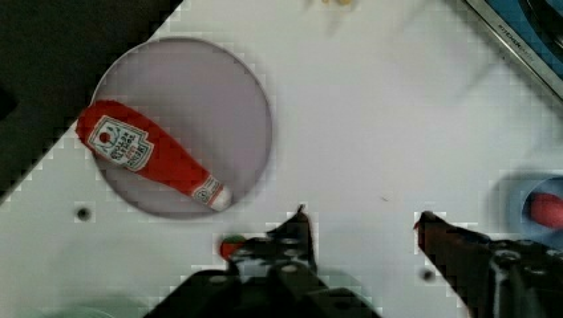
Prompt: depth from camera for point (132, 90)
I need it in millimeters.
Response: 588

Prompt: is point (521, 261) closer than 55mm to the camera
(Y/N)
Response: N

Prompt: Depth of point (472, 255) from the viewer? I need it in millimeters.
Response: 139

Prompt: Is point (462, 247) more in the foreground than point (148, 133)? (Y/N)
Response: Y

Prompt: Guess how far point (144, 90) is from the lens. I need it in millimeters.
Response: 585

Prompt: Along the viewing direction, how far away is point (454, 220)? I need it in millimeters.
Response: 611

